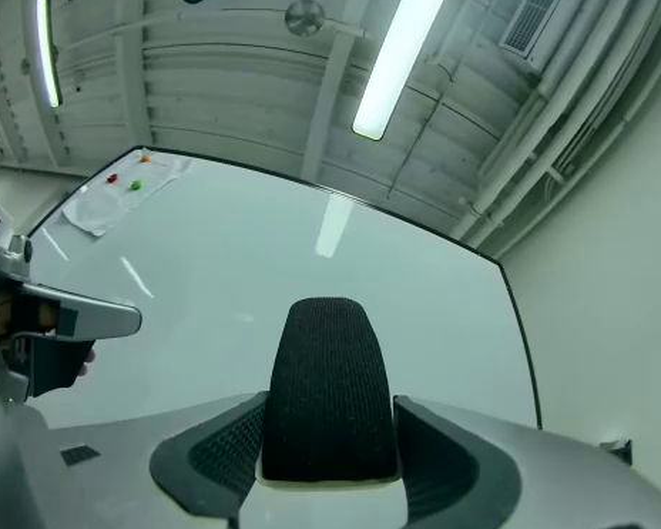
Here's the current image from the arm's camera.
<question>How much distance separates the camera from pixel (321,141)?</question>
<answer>52.5 inches</answer>
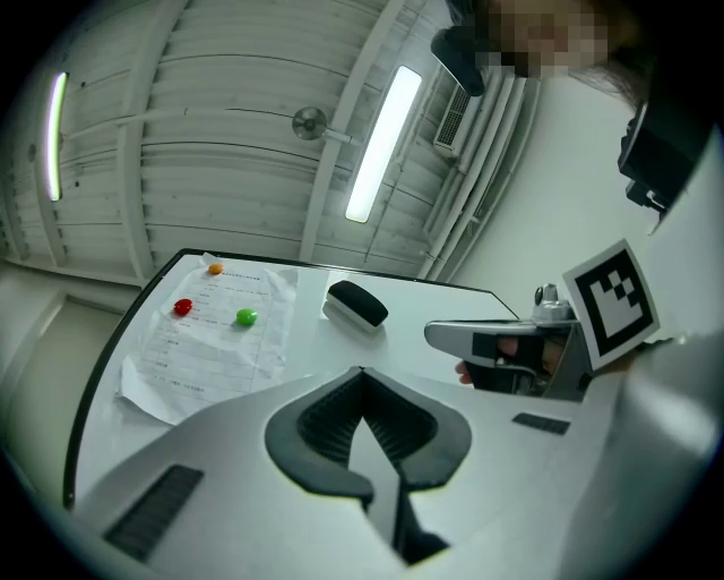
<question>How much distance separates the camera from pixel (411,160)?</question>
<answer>51.1 inches</answer>
